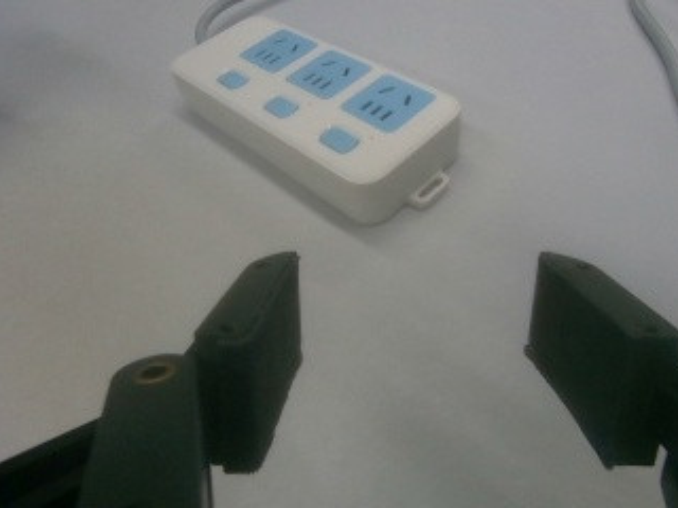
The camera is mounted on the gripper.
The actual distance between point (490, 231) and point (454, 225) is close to 16 mm.
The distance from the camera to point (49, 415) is 185 mm.
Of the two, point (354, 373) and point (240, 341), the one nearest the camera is point (240, 341).
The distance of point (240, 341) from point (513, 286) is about 142 mm.
